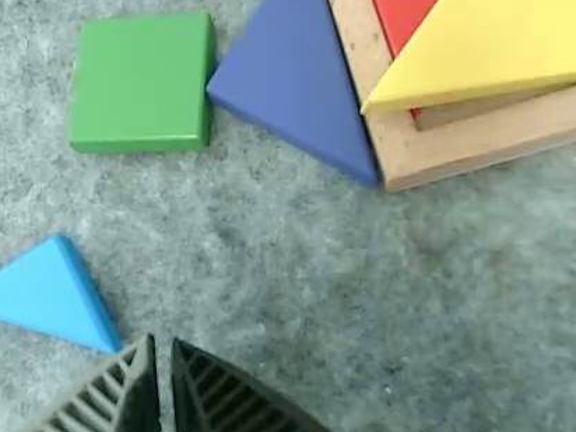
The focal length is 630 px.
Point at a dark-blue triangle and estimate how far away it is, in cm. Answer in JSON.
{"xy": [298, 72], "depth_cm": 16.4}
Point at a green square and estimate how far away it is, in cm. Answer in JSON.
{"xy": [140, 81], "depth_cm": 17.5}
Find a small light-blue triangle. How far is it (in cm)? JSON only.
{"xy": [46, 294], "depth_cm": 17.2}
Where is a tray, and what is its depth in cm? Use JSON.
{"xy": [501, 134], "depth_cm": 14.7}
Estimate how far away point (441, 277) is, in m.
0.16
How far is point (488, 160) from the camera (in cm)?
15.2
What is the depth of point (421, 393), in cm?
15.4
